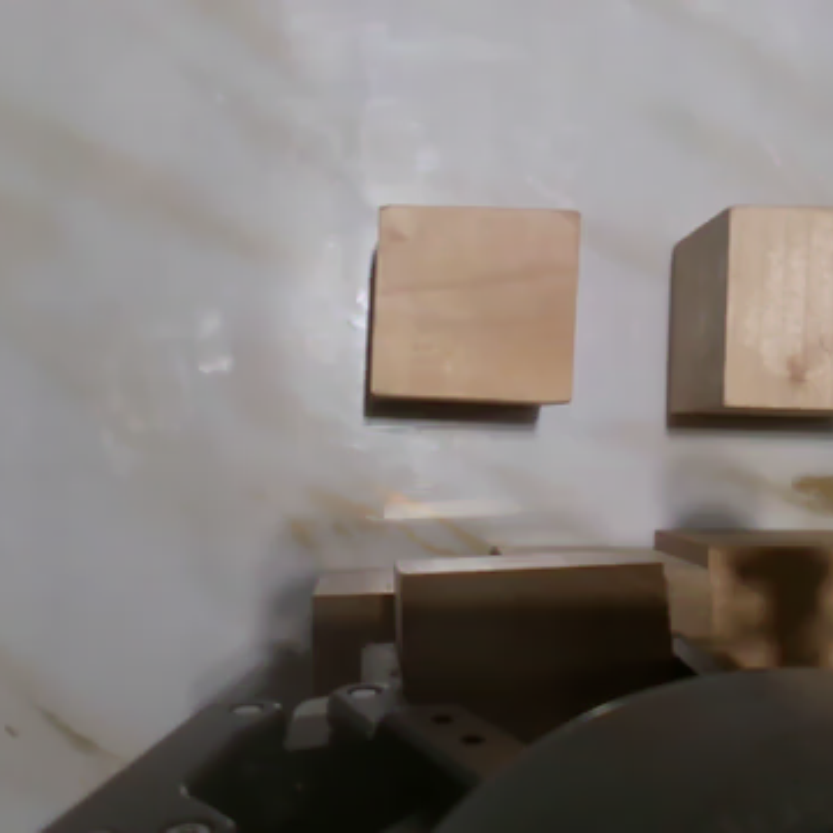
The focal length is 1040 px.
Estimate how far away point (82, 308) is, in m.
0.30
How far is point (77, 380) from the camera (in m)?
0.30
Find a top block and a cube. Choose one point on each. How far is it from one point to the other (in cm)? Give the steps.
Top block: at (799, 325), depth ≈ 24.7 cm
Cube: at (475, 264), depth ≈ 25.0 cm
Offset in the image plane ≈ 7.7 cm
Depth offset = 25.0 − 24.7 = 0.3 cm
Total distance = √(offset in the image plane² + depth offset²) = √(7.7² + 0.3²) = 7.7 cm
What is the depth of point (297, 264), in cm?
30.0
